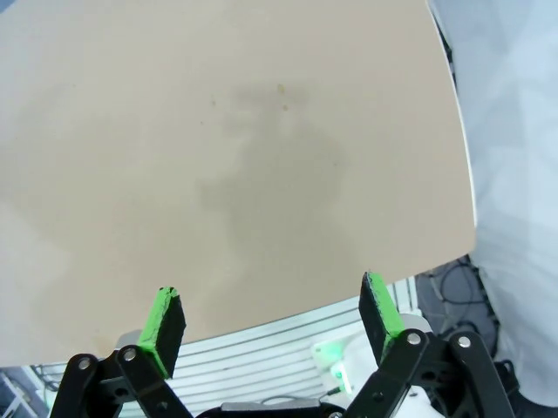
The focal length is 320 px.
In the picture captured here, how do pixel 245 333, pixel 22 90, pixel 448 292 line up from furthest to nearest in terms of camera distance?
pixel 448 292 → pixel 245 333 → pixel 22 90

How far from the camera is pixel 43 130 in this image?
33.3cm

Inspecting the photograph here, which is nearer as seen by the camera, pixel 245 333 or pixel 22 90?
pixel 22 90

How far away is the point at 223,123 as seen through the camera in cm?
35.4

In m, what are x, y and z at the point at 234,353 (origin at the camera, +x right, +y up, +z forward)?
(-0.092, -0.288, 0.605)

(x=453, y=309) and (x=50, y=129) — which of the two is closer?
(x=50, y=129)

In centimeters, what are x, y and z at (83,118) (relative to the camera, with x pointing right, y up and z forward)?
(-25.1, 12.3, 33.6)

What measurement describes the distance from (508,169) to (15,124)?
146.0 centimetres

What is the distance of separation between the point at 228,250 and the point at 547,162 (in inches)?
42.01

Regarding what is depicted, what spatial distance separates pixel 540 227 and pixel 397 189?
3.151ft

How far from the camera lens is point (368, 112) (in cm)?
36.3

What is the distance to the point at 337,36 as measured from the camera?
1.108 ft

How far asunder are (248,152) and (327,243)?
0.15m

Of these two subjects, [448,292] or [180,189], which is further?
[448,292]

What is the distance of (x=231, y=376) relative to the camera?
2.034 ft

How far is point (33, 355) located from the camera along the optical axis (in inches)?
16.35

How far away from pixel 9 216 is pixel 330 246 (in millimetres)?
484

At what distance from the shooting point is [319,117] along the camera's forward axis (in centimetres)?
36.1

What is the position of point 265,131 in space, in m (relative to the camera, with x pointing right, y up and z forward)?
(-0.016, 0.098, 0.360)

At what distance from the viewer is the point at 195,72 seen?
33.7cm

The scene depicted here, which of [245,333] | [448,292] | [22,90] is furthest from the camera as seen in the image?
[448,292]

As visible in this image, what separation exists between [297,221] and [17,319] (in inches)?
20.45

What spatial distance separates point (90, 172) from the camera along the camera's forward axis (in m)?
0.35
